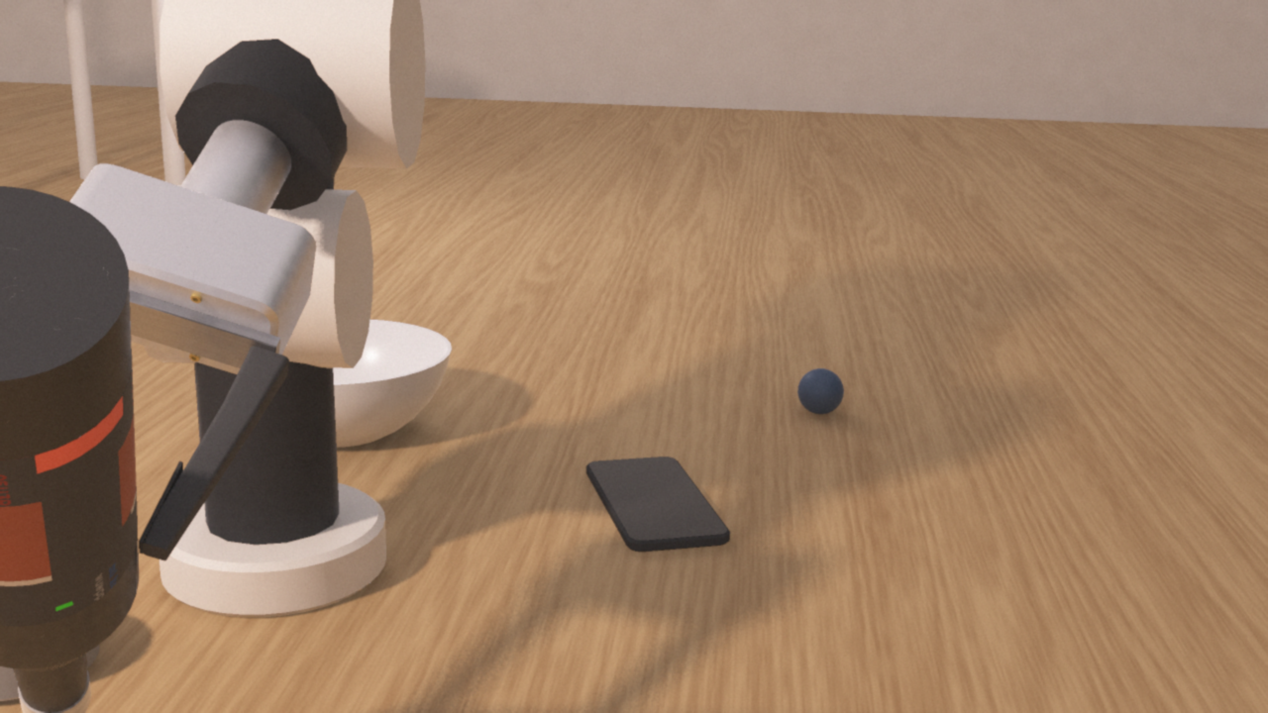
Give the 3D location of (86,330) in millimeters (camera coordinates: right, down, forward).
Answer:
(-161, -8, 389)

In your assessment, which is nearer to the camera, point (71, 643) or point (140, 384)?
point (71, 643)

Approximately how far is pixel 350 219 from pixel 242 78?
0.484ft

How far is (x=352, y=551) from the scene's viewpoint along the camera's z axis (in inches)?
31.25

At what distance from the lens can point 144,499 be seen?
0.936m

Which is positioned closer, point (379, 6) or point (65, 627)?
point (65, 627)

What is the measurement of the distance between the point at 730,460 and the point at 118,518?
0.624 m

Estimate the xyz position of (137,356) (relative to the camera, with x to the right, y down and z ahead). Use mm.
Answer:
(-472, 0, 1255)

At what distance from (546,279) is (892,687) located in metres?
0.946

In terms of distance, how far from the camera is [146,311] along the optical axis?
570mm

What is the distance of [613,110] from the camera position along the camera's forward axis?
10.888 feet

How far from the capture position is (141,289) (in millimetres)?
570

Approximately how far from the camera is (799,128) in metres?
3.071

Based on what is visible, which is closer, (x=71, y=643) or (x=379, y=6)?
(x=71, y=643)

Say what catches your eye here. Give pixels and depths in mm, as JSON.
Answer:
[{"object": "phone", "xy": [656, 504], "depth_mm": 931}]

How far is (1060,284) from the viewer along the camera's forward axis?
163.8cm

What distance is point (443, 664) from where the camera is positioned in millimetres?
731

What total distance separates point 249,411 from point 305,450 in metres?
0.235
